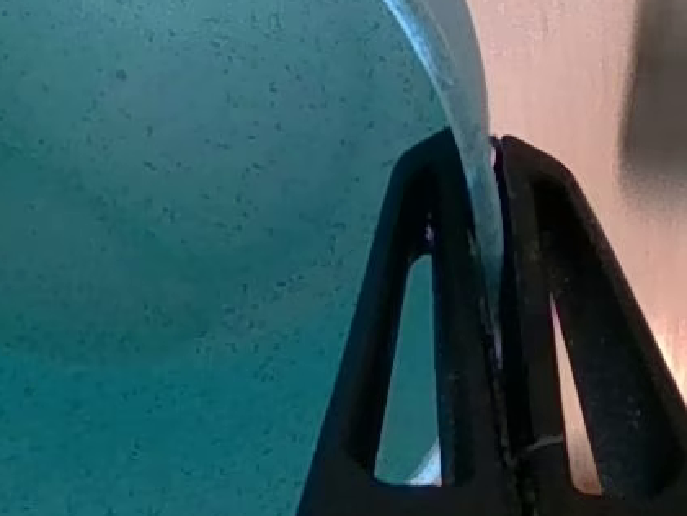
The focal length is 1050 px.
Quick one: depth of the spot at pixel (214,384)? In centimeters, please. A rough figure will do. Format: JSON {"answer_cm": 17}
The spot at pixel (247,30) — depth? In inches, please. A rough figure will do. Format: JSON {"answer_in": 6}
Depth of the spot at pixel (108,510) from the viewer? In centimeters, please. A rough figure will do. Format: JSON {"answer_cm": 16}
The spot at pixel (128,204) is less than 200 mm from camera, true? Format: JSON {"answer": true}
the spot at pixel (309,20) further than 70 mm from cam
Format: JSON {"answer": true}
